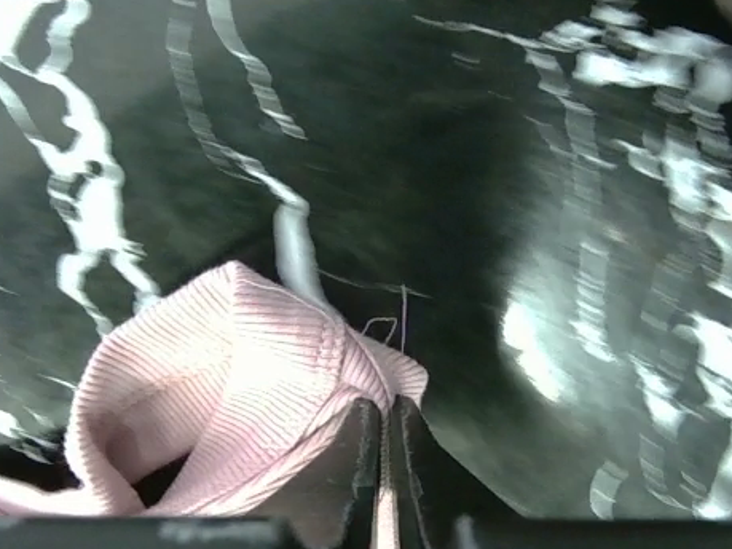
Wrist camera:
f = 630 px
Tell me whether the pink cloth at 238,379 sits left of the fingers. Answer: Yes
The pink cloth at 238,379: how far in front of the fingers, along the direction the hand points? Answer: Around 1.1 cm to go.
